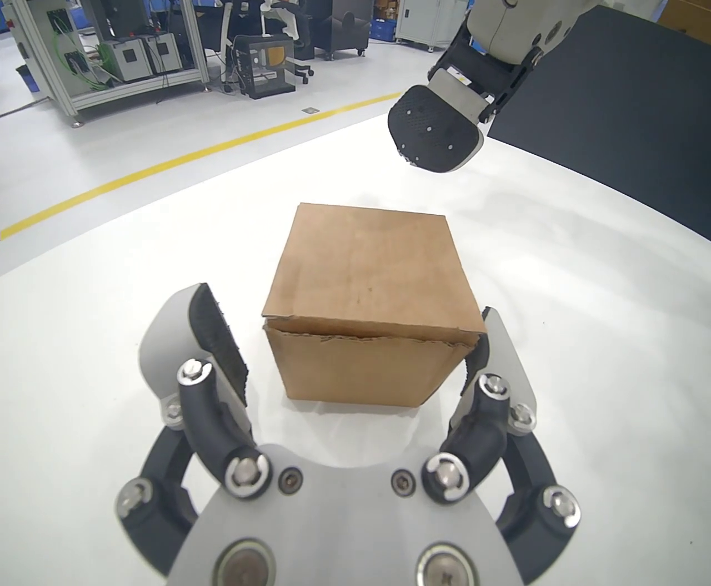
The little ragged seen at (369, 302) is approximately 7.9 centimetres in width.
